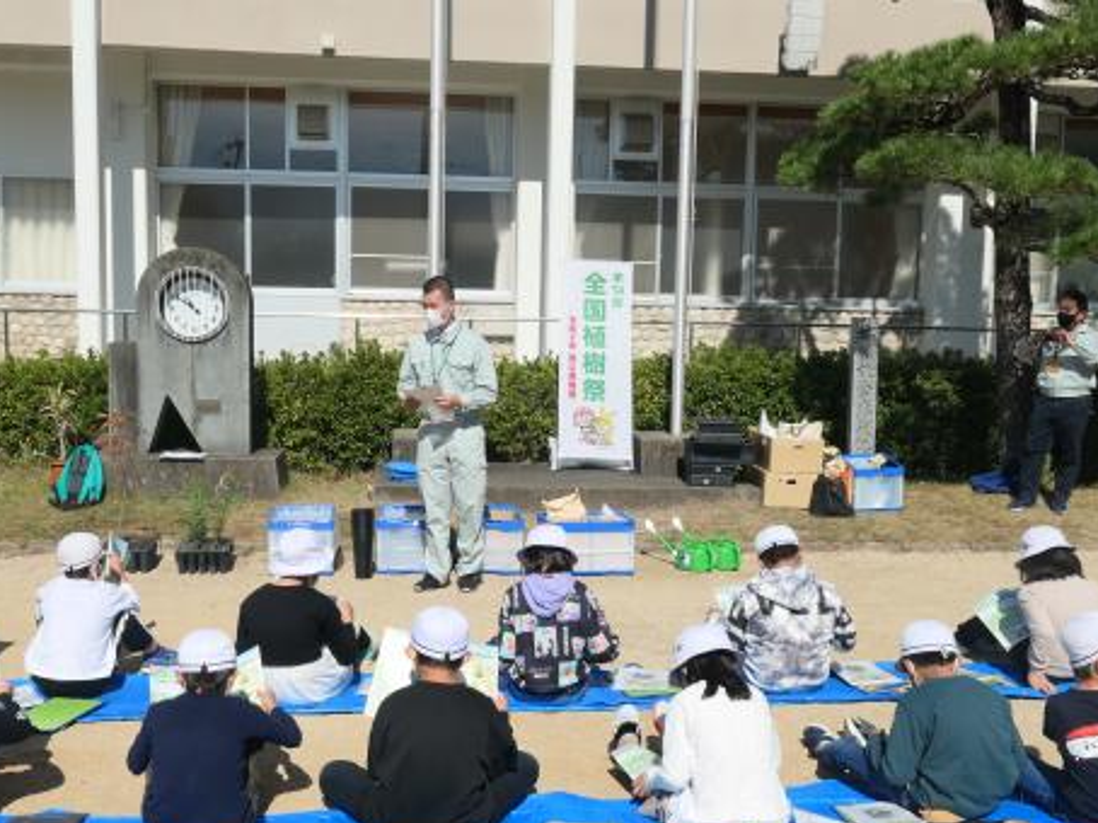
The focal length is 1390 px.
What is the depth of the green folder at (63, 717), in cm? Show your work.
Opposite edges: (30, 724), (100, 698)
Physical size ≈ 36.5 cm
Size in pixels = √((100 - 30)² + (724 - 698)²) = 75 px
Depth = focal length × physical size / size in pixels = 1390 × 36.5 / 75 = 676.5 cm
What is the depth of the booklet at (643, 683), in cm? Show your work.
Opposite edges: (612, 687), (674, 687)
Physical size ≈ 32.9 cm
Size in pixels = 674 - 612 = 62 px
Depth = focal length × physical size / size in pixels = 1390 × 32.9 / 62 = 737.6 cm
